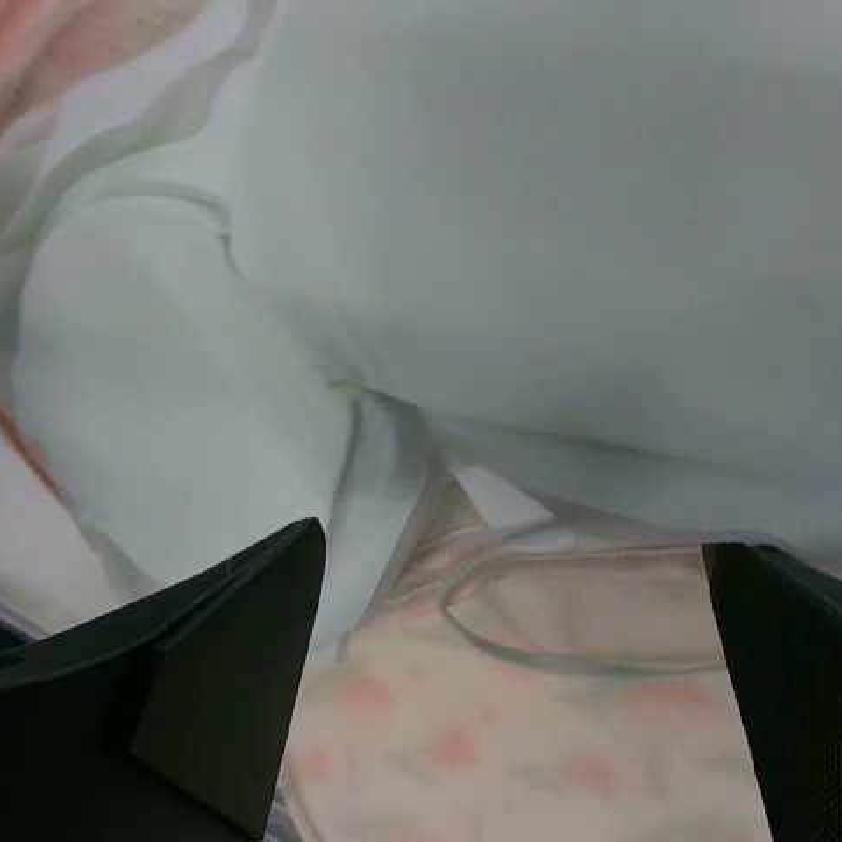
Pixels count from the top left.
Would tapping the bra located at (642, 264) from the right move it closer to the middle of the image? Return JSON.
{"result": "yes"}

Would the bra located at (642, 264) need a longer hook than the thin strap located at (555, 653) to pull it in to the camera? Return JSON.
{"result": "no"}

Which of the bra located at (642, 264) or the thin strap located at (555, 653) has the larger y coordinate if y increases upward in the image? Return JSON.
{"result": "the bra"}

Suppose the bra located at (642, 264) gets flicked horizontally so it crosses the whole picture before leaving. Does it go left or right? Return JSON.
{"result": "left"}

